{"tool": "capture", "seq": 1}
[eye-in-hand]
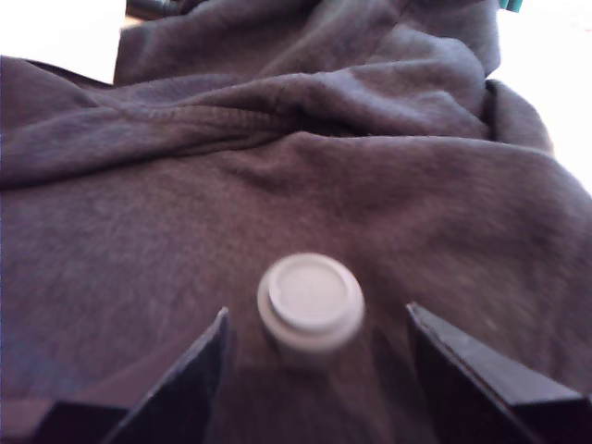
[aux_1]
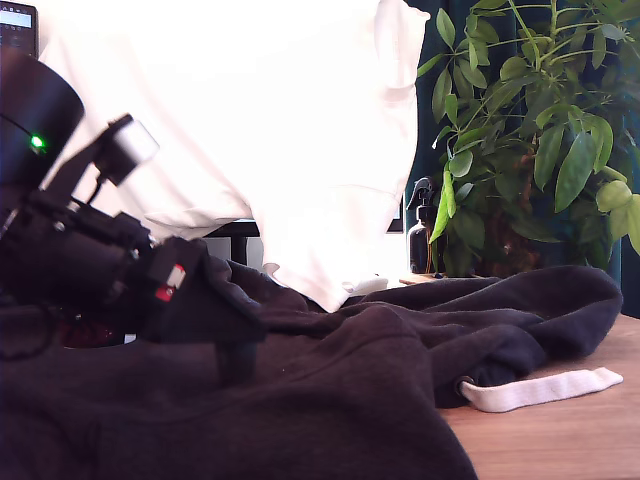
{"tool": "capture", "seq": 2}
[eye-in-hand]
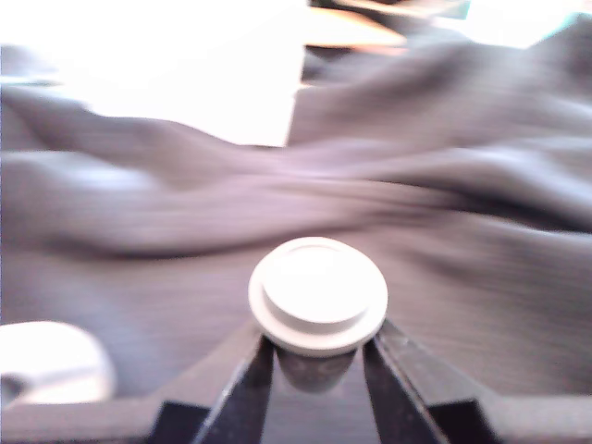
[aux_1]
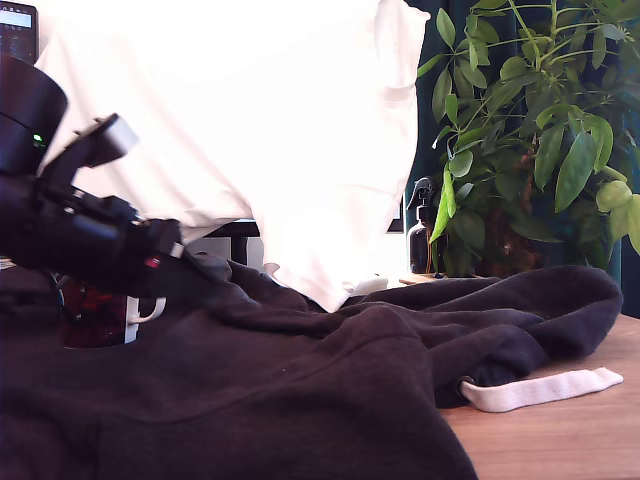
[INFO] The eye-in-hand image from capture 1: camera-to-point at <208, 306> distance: 16.0 cm
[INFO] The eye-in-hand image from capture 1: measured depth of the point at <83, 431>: 6.4 cm
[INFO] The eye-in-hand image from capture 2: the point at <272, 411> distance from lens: 16.0 cm
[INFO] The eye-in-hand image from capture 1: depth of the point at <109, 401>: 7.9 cm
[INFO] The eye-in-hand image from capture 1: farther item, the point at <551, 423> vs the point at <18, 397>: The point at <18, 397>
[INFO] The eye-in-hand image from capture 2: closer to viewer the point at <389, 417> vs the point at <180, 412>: The point at <180, 412>
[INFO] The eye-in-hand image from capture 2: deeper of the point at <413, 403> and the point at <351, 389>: The point at <351, 389>
